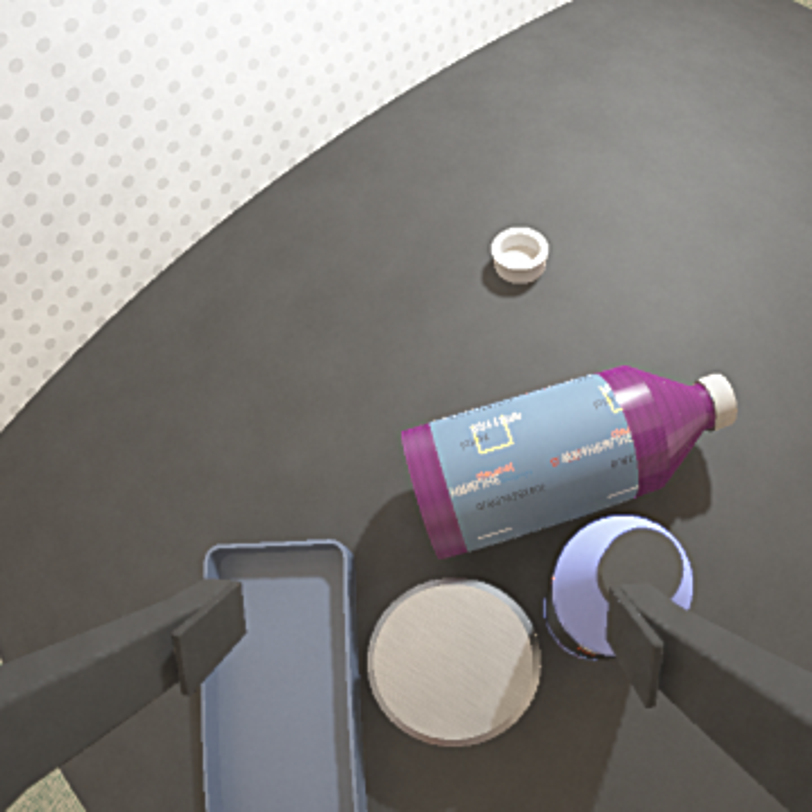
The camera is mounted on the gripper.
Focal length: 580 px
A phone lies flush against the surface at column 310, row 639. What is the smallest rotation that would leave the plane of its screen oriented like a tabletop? 0 deg.
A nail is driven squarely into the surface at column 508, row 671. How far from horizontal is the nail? 90 deg.
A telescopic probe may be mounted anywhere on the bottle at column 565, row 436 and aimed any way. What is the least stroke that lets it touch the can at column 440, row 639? 1.0 cm.
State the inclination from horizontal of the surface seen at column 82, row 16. 90 deg.
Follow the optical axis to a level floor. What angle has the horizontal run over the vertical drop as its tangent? 28 deg.
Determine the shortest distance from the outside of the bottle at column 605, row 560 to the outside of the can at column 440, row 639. 0.9 cm.
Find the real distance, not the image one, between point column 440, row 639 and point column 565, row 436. 11.4 cm.
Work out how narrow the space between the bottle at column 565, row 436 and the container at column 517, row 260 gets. 10.3 cm.
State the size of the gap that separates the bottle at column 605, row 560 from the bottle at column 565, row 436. 1.6 cm.
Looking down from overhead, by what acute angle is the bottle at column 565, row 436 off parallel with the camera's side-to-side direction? 13 deg.
